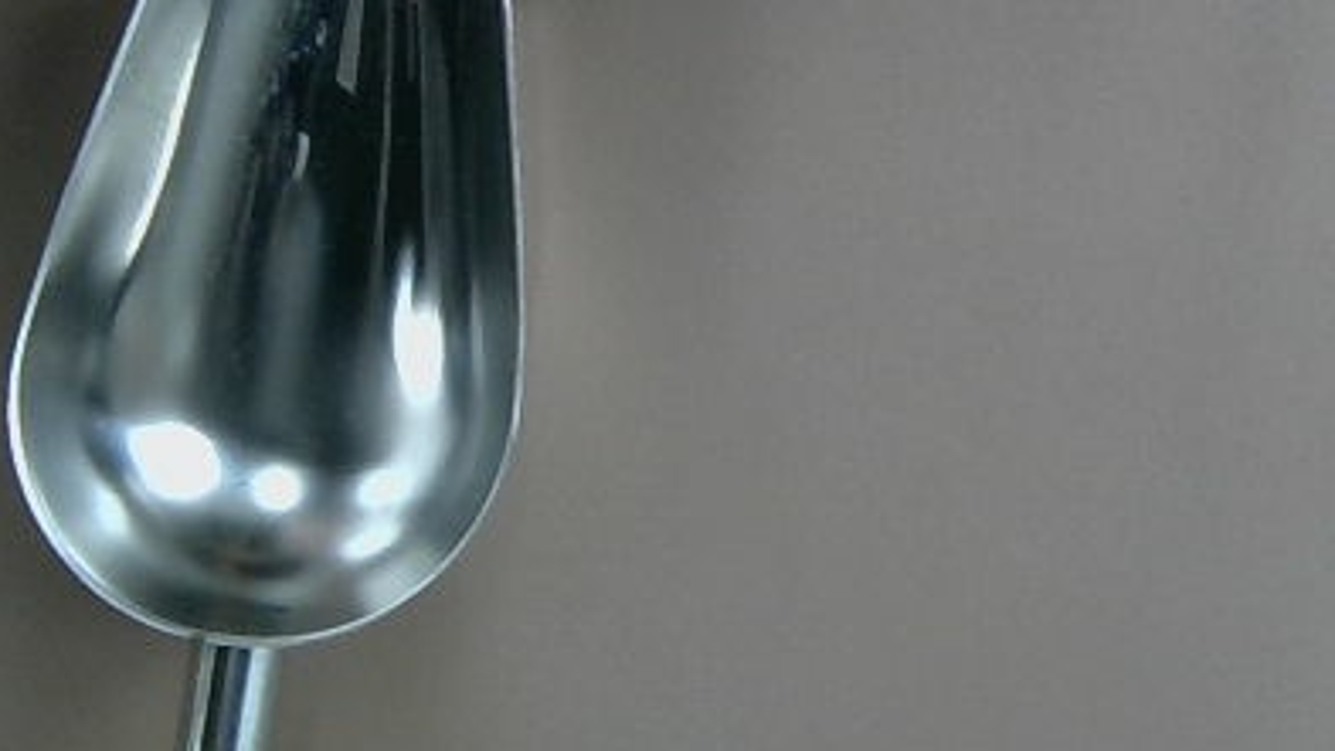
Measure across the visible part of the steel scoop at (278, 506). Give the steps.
True span ≈ 8.9 cm
Endpoints: (12, 425), (450, 559)
Span in pixels = √((450 - 12)² + (559 - 425)²) = 458 px
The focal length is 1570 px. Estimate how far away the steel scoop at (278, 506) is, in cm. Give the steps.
Depth = focal length × true span / span in pixels = 1570 × 8.9 / 458 = 30.5 cm
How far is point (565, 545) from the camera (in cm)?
36.3
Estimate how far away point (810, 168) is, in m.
0.351
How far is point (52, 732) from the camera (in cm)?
36.1
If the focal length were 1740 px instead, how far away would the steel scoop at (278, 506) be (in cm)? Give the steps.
Depth = focal length × true span / span in pixels = 1740 × 8.9 / 458 = 33.8 cm
